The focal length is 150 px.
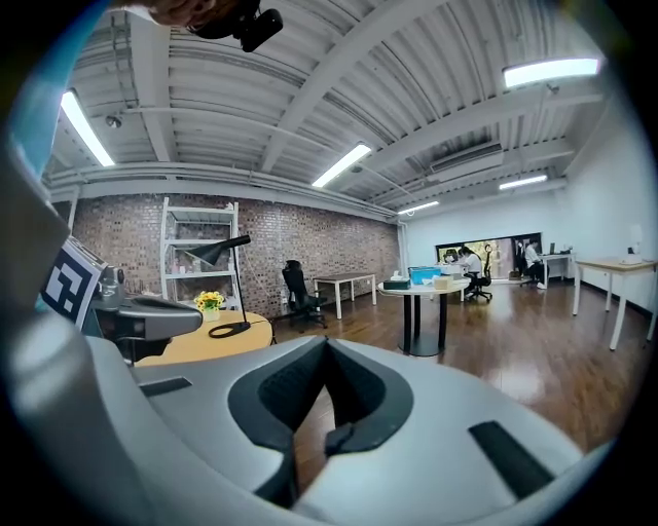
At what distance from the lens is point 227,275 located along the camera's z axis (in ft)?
8.078

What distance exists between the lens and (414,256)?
5.428 metres

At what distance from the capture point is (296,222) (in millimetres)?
3356

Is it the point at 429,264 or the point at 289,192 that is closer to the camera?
the point at 289,192

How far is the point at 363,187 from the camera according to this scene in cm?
393.0

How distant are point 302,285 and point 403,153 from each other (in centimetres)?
273.4

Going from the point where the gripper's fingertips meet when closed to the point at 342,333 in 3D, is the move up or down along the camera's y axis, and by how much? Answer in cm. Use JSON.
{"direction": "down", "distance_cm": 109.4}

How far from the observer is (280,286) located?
3035 mm

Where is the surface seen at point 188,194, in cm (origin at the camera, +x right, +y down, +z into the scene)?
(-238.8, -112.3, 207.2)

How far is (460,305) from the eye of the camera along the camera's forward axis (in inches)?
97.97

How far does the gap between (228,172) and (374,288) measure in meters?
3.797

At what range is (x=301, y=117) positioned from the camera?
1396 millimetres

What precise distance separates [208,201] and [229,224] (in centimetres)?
58.3

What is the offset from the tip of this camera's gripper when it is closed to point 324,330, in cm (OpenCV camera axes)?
(-0.6, 111.9, 229.1)

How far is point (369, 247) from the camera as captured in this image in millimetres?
4848

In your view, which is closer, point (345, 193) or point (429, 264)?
point (345, 193)

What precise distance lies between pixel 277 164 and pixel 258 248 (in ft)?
5.486

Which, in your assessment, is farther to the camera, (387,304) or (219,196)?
(387,304)

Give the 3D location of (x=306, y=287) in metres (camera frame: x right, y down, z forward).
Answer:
(-0.406, 0.633, 3.394)

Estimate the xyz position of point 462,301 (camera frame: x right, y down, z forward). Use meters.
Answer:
(3.008, 0.943, 2.685)

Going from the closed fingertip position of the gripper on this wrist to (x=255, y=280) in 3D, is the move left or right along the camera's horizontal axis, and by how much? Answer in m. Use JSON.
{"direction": "left", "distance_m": 1.302}

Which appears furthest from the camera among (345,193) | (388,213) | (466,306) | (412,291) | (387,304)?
(388,213)

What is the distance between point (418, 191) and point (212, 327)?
4.634 metres

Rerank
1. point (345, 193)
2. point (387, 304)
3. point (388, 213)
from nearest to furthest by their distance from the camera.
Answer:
point (387, 304) → point (345, 193) → point (388, 213)

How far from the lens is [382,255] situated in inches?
206.79

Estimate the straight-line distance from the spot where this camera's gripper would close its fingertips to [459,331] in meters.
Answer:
2.576

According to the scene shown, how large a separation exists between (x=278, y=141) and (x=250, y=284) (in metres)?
2.393
